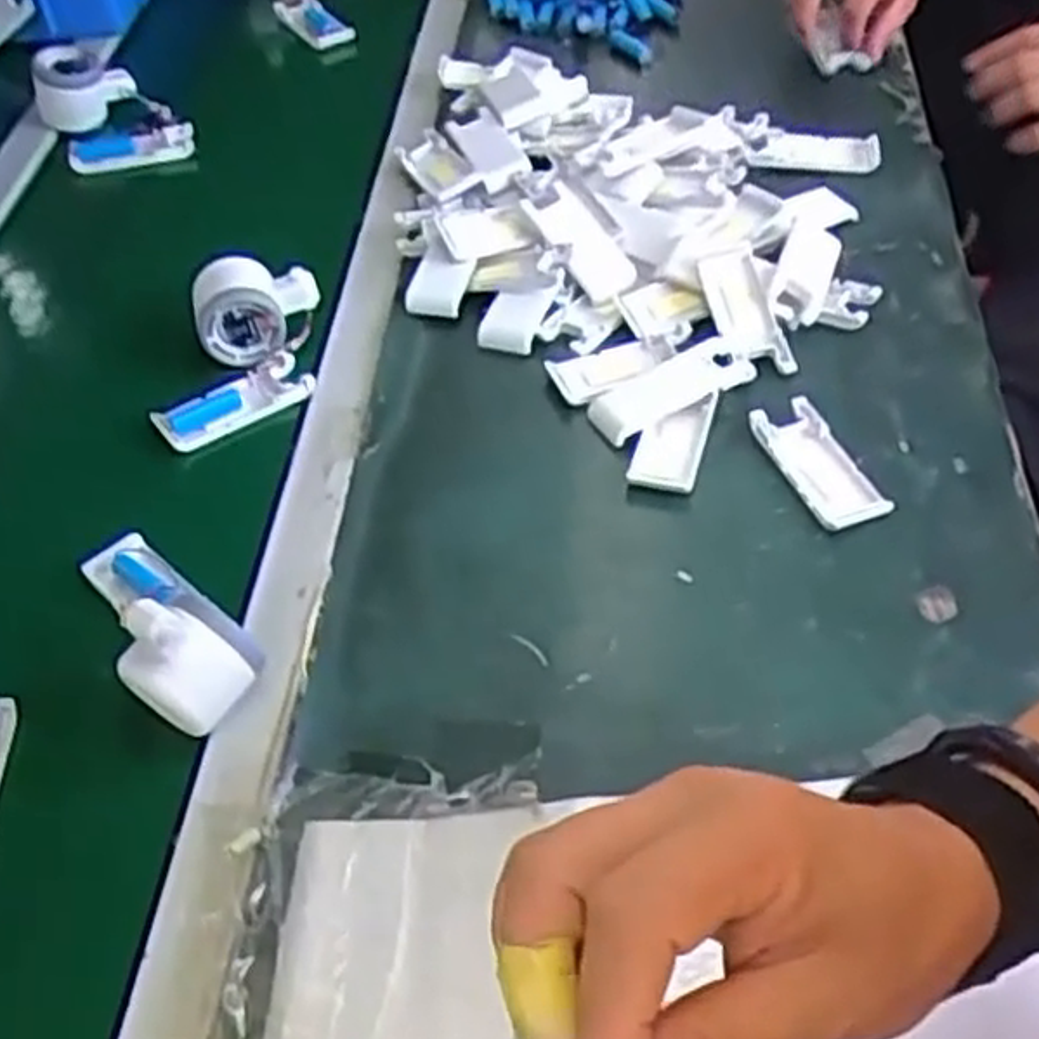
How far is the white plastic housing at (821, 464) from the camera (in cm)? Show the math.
Endpoints: (757, 409), (854, 526)
Physical size: about 9.2 cm
Apparent size = sqrt((854 - 757)^2 + (526 - 409)^2) = 152 px
Focal length: about 1150 px
Distance = focal length * physical size / apparent size = 1150 * 9.2 / 152 = 69.6 cm
